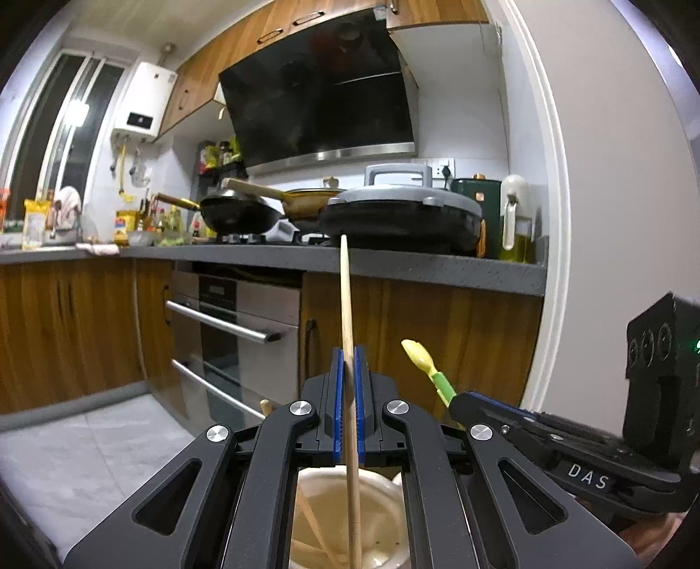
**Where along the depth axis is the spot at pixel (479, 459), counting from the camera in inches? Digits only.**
2.1

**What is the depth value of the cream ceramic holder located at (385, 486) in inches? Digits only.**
4.9

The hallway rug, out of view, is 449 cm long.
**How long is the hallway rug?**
449 cm

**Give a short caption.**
A gripper holds a wooden stick in a kitchen with wood-grain cabinets.

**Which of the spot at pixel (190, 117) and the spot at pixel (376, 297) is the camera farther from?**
spot at pixel (190, 117)

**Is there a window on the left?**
Yes, there is.

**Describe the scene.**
A black gripper holds a pale wooden stick upright over a cream container in a kitchen. Behind it are wood-grain cabinets, a grey countertop with pans and appliances, and a dark range hood. A window and a white wall-mounted unit are on the left.

